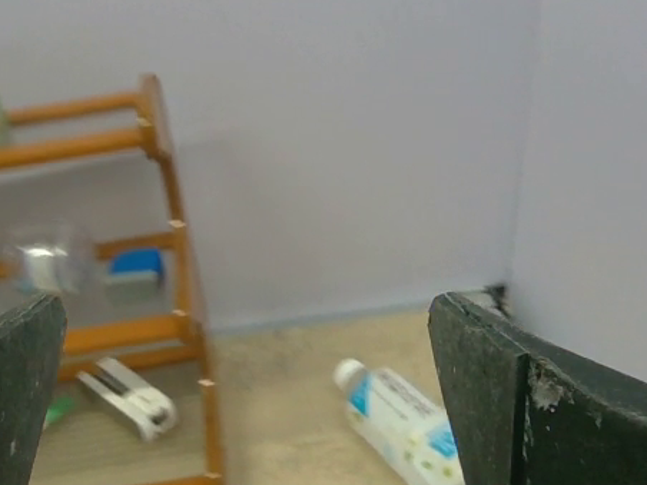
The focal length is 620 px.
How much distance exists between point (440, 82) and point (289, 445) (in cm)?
36.1

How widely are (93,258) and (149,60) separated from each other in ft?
0.61

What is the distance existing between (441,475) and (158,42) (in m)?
0.42

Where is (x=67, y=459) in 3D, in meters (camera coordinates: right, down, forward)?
(-0.230, 0.196, 0.532)

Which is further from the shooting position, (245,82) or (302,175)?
(302,175)

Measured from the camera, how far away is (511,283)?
0.72 m

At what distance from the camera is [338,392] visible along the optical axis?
59.3 centimetres

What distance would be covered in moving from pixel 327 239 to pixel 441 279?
0.15 meters

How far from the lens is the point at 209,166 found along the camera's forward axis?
1.949 feet

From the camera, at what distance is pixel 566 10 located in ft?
1.75

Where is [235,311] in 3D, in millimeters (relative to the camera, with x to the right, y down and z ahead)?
(-99, 76, 683)

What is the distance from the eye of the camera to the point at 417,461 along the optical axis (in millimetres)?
468

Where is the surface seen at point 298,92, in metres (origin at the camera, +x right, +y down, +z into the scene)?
(-0.025, -0.139, 0.574)

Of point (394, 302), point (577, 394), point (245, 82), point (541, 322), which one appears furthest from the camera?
point (394, 302)

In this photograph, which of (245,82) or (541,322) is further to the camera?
(541,322)

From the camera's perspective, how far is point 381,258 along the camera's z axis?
2.246 feet

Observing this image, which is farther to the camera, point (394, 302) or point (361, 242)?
point (394, 302)

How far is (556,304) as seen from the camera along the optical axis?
0.63 metres

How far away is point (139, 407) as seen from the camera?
527 millimetres

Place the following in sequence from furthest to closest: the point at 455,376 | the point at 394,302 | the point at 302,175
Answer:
1. the point at 394,302
2. the point at 302,175
3. the point at 455,376

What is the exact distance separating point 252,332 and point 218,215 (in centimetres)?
14.0

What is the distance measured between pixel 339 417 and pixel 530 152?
0.32 metres

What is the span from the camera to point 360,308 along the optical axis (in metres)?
0.71
